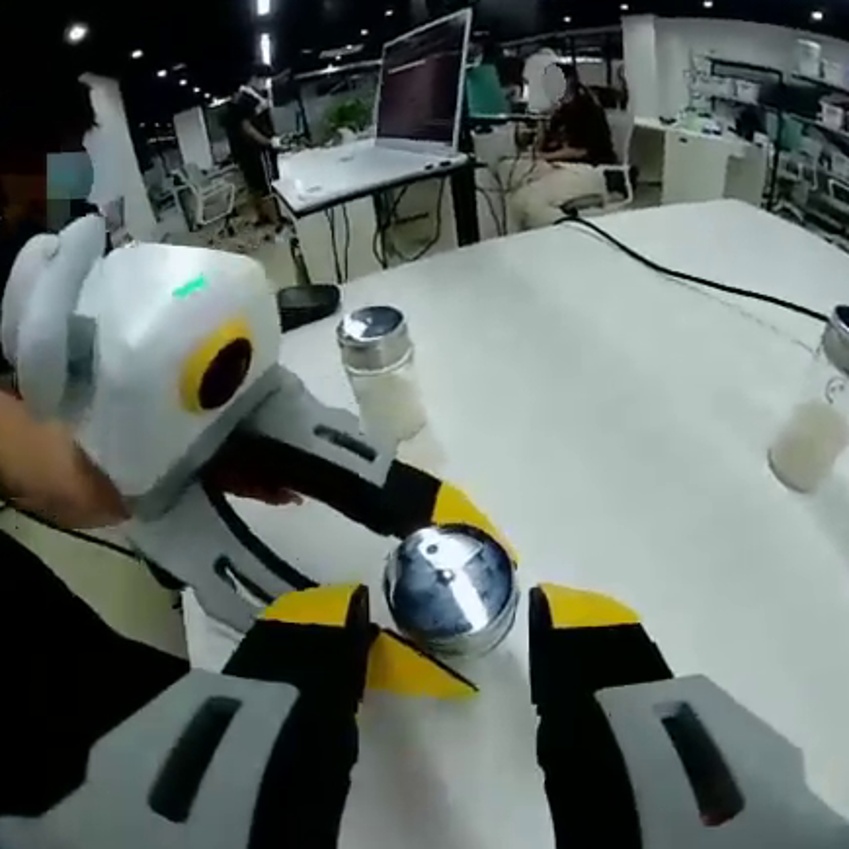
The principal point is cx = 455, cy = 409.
Measured from the camera, what are the coordinates of the monitor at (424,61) along x right, y down, z forward? Please use cm. -> (-3.6, -56.8, 50.9)
Relative to the camera, where is the bottle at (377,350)? Axes are x right, y down, z forward; units are cm. -> (-4.1, -3.2, 24.4)
